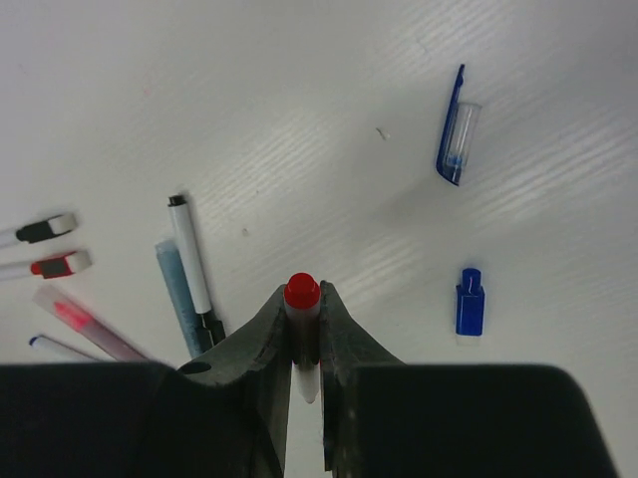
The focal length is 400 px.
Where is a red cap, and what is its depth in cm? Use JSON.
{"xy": [302, 293], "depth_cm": 11.5}
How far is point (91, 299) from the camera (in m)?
0.262
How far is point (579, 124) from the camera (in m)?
0.165
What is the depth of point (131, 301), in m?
0.255
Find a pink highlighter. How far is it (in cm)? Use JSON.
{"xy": [47, 298], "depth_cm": 26.5}
